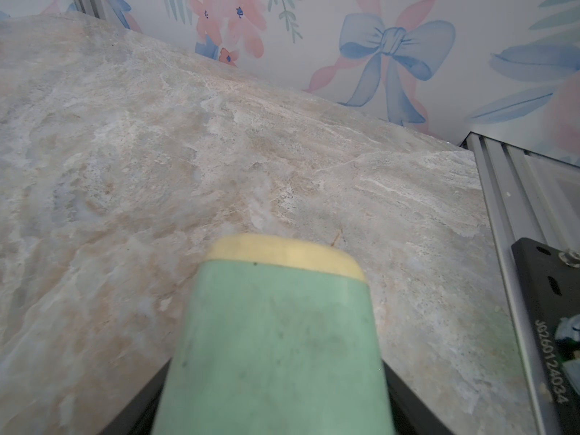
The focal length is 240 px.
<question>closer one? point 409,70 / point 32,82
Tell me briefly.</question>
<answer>Looks like point 32,82.</answer>
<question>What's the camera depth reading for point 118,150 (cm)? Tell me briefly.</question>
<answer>The depth is 21.3 cm.</answer>
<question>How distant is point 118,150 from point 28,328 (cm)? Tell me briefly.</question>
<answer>Roughly 14.9 cm in a straight line.</answer>
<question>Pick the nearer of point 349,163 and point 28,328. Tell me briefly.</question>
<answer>The nearer one is point 28,328.</answer>
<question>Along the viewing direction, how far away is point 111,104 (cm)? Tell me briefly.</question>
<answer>Roughly 25.9 cm.</answer>
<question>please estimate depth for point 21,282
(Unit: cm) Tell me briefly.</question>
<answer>The camera is 12.8 cm from point 21,282.</answer>
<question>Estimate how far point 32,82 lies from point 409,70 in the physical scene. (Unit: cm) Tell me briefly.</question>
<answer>Roughly 46.6 cm.</answer>
